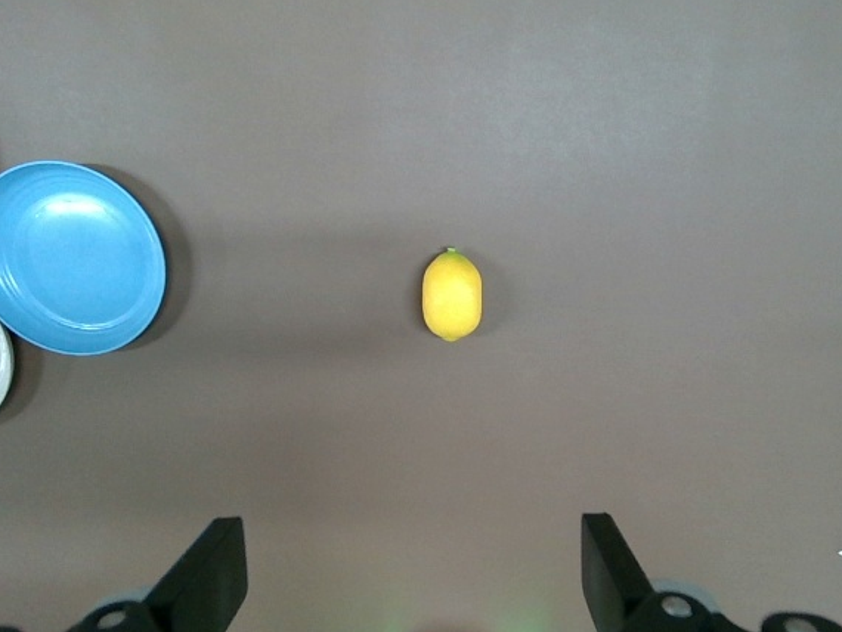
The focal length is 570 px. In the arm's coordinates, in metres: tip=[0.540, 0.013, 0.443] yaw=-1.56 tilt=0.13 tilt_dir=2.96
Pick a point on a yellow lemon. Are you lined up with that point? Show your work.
Yellow lemon: pixel (451, 279)
Where the gripper would land: (447, 276)
Gap right in the image ≈ 0.004 m
Gap up in the image ≈ -0.002 m
Image right, in the arm's axes = (cos(yaw), sin(yaw)) = (cos(-1.56), sin(-1.56)) = (0.011, -1.000)
Image up, in the arm's axes = (-sin(yaw), cos(yaw)) = (1.000, 0.011)
Move = gap right · image right + gap up · image up = 0.004 · (0.011, -1.000) + (-0.002) · (1.000, 0.011) = (-0.002, -0.004) m
Target = tip + move = (0.540, 0.013) + (-0.002, -0.004) = (0.538, 0.009) m
Length of the move = √((-0.002)² + (-0.004)²) = 0.004 m
Lined up (within 0.02 m)? 0.004 < 0.02, so yes
